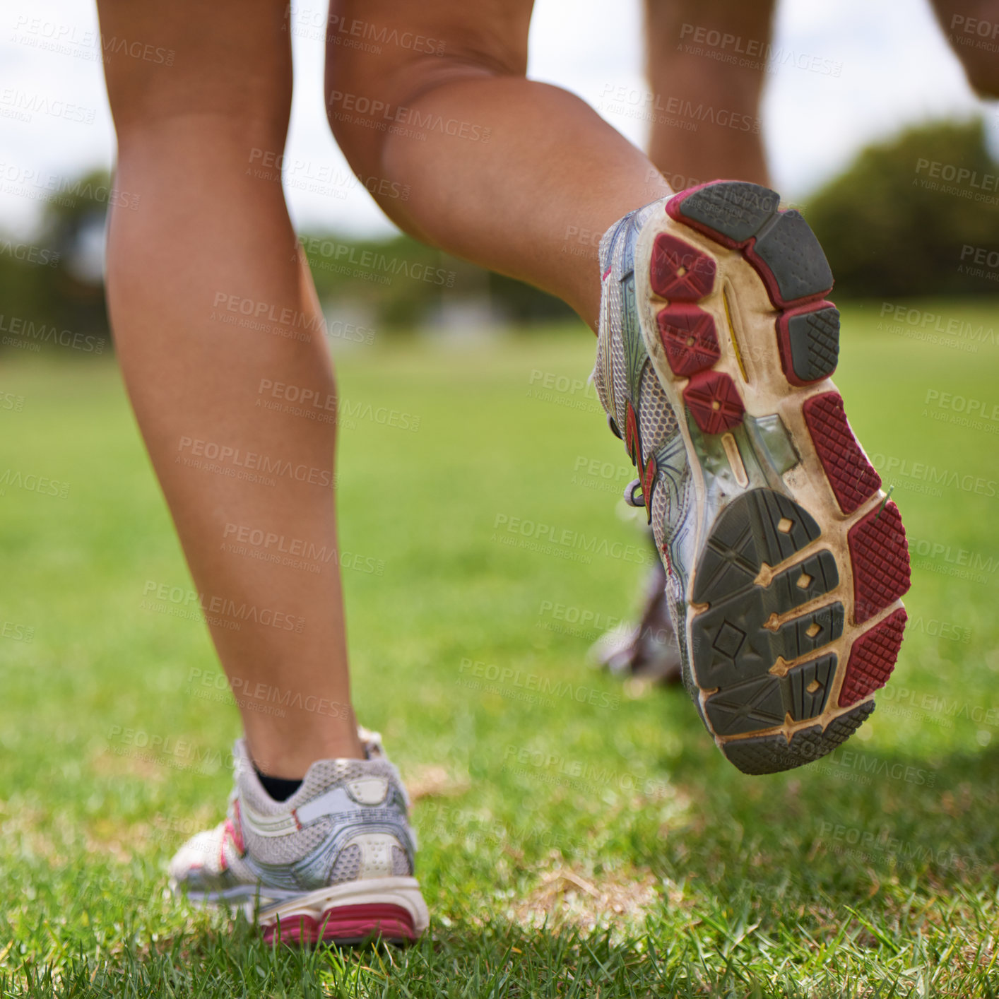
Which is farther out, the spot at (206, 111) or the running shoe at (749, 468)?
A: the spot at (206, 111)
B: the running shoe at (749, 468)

A

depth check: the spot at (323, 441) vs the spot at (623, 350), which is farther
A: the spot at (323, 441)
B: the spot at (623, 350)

A

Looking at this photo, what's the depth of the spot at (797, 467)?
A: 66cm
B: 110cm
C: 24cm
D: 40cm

A

